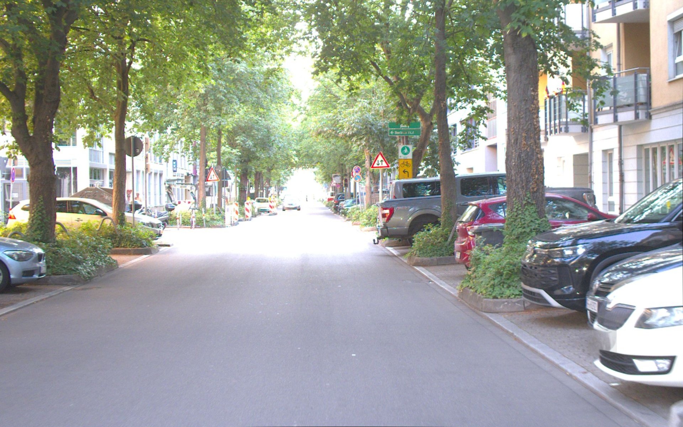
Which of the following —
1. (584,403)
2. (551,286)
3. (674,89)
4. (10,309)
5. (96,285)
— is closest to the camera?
(584,403)

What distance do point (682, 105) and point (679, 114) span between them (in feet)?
1.72

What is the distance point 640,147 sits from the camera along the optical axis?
3378 centimetres

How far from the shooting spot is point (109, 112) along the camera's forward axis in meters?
31.7

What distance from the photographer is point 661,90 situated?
1253 inches

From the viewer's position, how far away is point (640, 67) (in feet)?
112

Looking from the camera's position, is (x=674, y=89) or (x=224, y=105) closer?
(x=674, y=89)

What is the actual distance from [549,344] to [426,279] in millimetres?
10185

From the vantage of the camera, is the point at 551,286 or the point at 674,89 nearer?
the point at 551,286

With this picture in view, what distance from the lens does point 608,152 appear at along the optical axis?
37.5m

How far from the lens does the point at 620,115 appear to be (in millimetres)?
33432

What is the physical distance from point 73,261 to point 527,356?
1331 centimetres

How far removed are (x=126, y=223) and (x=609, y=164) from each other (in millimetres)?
14801

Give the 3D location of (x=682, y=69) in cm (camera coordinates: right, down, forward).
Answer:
(846, -342, 3005)

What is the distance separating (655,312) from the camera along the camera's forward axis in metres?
8.63

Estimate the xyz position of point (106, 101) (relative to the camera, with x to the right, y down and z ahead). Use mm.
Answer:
(-7087, -3257, 37121)

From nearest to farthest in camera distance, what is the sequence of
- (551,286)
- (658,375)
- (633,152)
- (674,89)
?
(658,375) < (551,286) < (674,89) < (633,152)

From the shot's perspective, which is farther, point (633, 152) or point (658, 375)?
point (633, 152)

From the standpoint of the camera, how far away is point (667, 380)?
8.51 metres

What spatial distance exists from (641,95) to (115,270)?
49.3ft

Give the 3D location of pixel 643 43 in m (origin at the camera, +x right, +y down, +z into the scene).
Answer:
(8.54, -4.62, 34.21)

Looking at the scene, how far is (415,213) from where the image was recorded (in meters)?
31.6

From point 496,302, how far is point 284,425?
8.12 meters
